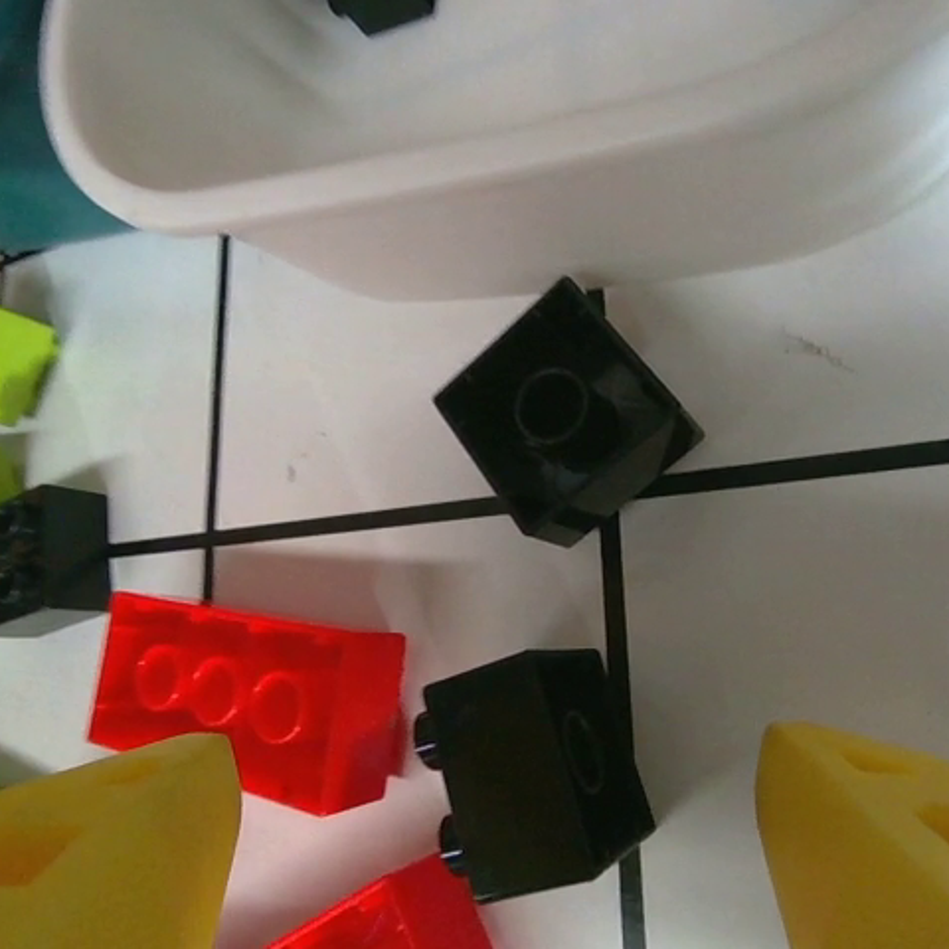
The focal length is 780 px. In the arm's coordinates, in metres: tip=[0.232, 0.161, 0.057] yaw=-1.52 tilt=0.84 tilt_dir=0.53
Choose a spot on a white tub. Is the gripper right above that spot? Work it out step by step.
White tub: pixel (501, 147)
Where the gripper would land: (569, 754)
Offset right in the picture ~ 0.014 m, after correcting for the viewing angle (in raw pixels, the point is left of the landing spot)
Offset up in the picture ~ 0.069 m
Picture right, in the arm's axes = (cos(yaw), sin(yaw)) = (cos(-1.52), sin(-1.52)) = (0.051, -0.999)
Picture up, in the arm's axes = (-sin(yaw), cos(yaw)) = (0.999, 0.051)
Move = offset right * picture right + offset up * picture up = 0.014 * (0.051, -0.999) + 0.069 * (0.999, 0.051) = (0.070, -0.010) m
Target = tip + move = (0.232, 0.161) + (0.070, -0.010) = (0.302, 0.151) m
Distance to move = sqrt(0.070**2 + (-0.010)**2) = 0.071 m
Lined up (within 0.02 m)? 0.071 >= 0.02, so no
